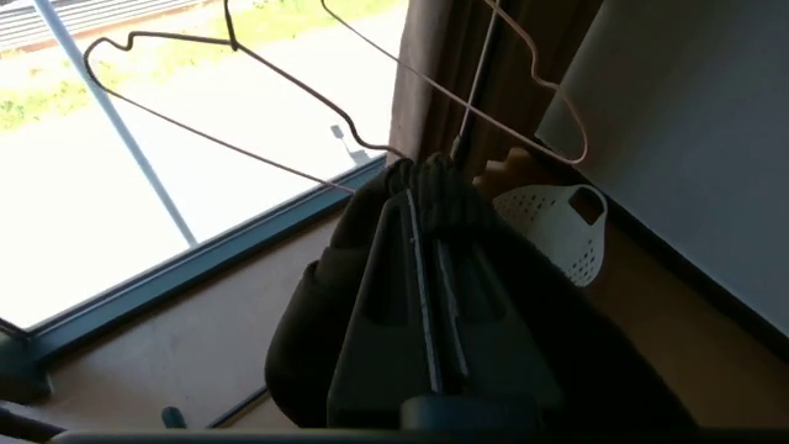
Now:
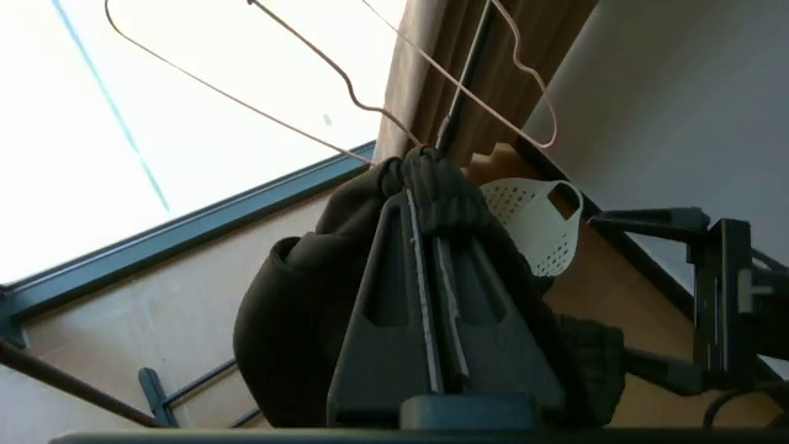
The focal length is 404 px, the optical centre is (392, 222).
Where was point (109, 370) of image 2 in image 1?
[132, 411]
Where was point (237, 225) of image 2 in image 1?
[253, 253]
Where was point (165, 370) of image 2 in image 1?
[189, 408]
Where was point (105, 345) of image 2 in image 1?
[128, 386]
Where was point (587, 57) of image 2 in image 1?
[601, 56]
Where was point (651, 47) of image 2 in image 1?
[670, 40]
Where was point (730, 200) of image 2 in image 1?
[771, 195]
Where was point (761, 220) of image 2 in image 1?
out of view
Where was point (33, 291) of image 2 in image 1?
[55, 335]
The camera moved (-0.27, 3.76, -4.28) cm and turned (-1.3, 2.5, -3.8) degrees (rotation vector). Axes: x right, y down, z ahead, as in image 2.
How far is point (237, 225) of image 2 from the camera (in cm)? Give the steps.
Match in image 1: (253, 253)
Lens distortion: small
Without the rotation = (253, 253) rotated by (1.3, -2.5, 3.8) degrees = (232, 234)
Disparity in y = 234 - 225 = 9 px, too small to triangulate
Depth by eye: about 160.7 cm
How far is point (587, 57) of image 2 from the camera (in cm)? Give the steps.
Match in image 1: (601, 56)
Lens distortion: small
Without the rotation = (601, 56) rotated by (1.3, -2.5, 3.8) degrees = (592, 62)
Disparity in x = 592 - 587 = 5 px, too small to triangulate
Depth by eye: about 141.4 cm
